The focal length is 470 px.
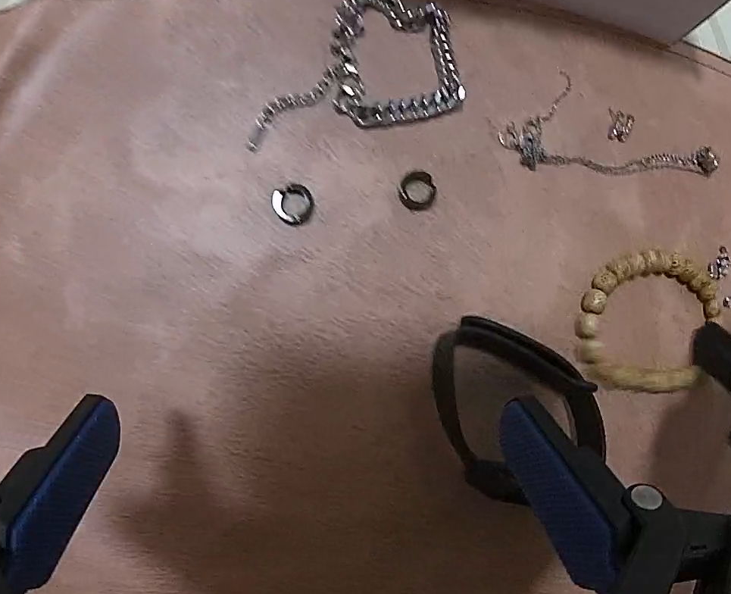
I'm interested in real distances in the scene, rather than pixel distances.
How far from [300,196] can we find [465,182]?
0.192 feet

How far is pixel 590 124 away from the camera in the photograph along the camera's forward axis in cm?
16.7

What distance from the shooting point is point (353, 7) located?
157mm

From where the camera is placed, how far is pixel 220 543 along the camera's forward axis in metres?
0.144

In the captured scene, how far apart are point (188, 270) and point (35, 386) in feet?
0.249

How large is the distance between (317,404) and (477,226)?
0.268 ft

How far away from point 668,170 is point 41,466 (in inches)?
9.51

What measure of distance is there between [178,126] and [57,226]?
0.059m

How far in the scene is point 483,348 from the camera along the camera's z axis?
157mm

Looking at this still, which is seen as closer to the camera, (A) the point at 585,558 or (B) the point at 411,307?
(A) the point at 585,558

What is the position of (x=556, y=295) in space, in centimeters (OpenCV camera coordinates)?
(7.1, 0.0, 16.2)

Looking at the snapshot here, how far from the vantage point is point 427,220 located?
0.157 m

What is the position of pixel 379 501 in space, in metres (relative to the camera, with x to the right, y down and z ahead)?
(0.007, 0.072, 0.152)

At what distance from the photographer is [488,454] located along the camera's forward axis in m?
0.157

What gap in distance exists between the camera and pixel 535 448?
3.91 inches

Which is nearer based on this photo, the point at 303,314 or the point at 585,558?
the point at 585,558

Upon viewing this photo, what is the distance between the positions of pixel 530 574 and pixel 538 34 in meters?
0.223

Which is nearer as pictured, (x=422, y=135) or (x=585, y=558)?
(x=585, y=558)

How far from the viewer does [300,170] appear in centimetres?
15.3

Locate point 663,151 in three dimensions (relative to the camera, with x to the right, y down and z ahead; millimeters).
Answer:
(138, -61, 172)

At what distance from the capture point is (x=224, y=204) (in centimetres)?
14.9
